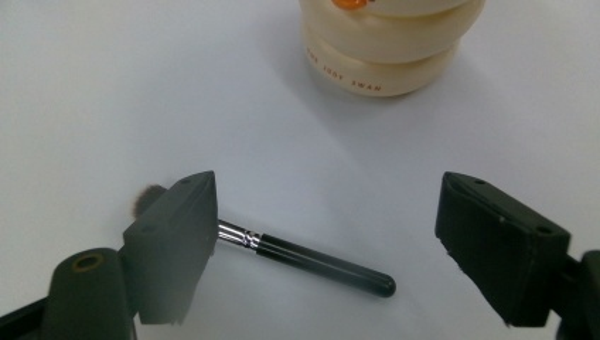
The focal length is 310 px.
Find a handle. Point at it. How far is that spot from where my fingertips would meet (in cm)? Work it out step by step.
Where the fingertips would meet: at (323, 187), depth ≈ 11.2 cm
Handle: at (371, 281), depth ≈ 15.7 cm
Ahead = object depth - fingertip depth = 15.7 - 11.2 = 4.5 cm
Right of the fingertips ≈ 2.8 cm
Down from the fingertips ≈ 5.1 cm
Total distance = sqrt(ahead^2 + right^2 + down^2) = sqrt(4.5^2 + 2.8^2 + 5.1^2) = 7.4 cm
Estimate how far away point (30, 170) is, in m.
0.200
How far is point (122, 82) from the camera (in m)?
0.220
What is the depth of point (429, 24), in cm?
14.4
